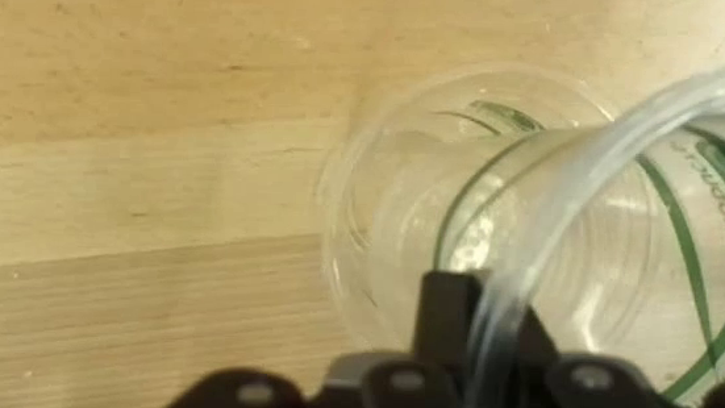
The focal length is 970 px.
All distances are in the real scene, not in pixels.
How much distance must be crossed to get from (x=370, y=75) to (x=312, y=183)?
0.045 meters

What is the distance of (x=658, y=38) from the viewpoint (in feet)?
1.258

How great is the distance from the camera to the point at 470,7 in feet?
1.209

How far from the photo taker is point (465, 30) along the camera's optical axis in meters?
0.369

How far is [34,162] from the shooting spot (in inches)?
13.67

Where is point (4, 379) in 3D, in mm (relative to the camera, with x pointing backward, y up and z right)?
(-355, -66, -136)

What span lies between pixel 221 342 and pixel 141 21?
122 millimetres

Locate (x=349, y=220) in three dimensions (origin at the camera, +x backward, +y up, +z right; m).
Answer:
(-0.365, -0.007, -0.005)

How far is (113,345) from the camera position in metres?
0.361

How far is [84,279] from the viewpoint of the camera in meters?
0.356

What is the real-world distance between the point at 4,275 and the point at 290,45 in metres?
0.135

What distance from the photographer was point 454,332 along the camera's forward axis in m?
0.144

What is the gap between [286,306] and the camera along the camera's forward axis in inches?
14.59

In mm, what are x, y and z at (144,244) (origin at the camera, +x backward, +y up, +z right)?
(-358, -15, -82)

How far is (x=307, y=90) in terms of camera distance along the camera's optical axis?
1.186 feet

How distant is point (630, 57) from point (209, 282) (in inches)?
7.17
